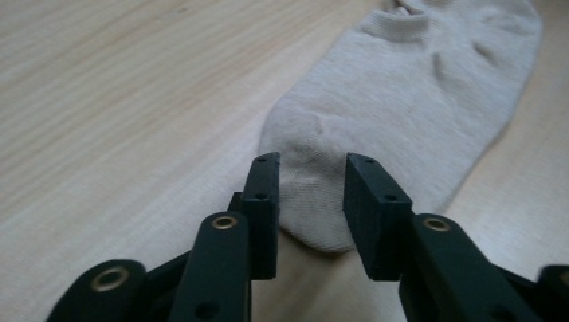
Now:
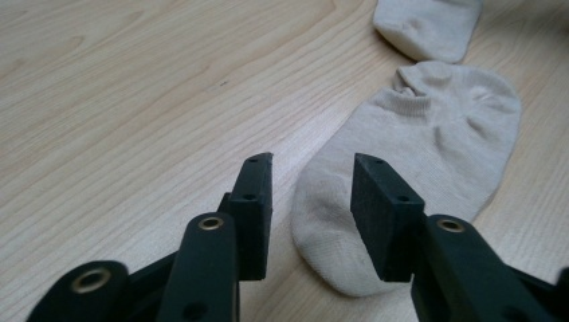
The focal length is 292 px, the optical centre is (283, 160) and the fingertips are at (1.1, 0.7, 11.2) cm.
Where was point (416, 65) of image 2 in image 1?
out of view
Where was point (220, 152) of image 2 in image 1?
[173, 86]
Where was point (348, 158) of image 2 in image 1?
[327, 94]
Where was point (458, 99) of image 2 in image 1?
[463, 21]
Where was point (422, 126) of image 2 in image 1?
[418, 54]
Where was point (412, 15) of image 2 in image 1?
out of view
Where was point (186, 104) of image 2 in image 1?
[136, 33]
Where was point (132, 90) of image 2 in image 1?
[73, 19]
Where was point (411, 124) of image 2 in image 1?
[405, 51]
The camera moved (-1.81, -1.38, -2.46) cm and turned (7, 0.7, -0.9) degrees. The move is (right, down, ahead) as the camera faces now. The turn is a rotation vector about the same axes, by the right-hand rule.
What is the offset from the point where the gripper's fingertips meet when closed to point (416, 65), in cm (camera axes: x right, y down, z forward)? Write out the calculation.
In image 1: out of view, so can't triangulate
Depth ≈ 20.2 cm
Right of the camera ≈ 9.3 cm
Down from the camera ≈ -6.7 cm
From the fingertips = (right, down, depth) - fingertips = (9.3, -6.7, 20.2) - (1.1, 0.7, 11.2) = (8.2, -7.4, 9.0) cm
Would closing now pinch that exact spot? no
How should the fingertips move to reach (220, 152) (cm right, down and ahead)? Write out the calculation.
In image 1: (173, 86)
Lens distortion: small
With the camera's turn undone = (173, 86) rotated by (-7, -0.7, 0.9) degrees = (172, 121)
Shift in x = 172 - 220 = -48 px
Pixels from centre = 172 - 283 = -111 px
Depth = (focal length · move right - pixels from centre · move ahead) / shift = (292 · (-1.81) - (-111) · (-2.46)) / (-48) = (-528.52 - 273.06) / (-48) = -801.58 / (-48) = 16.7 cm
Right of the camera = (x - centre x) · depth / focal length = (220 - 283) · 16.7 / 292 = -3.6 cm
Down from the camera = (y - centre y) · depth / focal length = (152 - 160) · 16.7 / 292 = -0.5 cm
From the fingertips = (right, down, depth) - fingertips = (-3.6, -0.5, 16.7) - (1.1, 0.7, 11.2) = (-4.7, -1.2, 5.5) cm
Would closing now pinch that exact spot? no
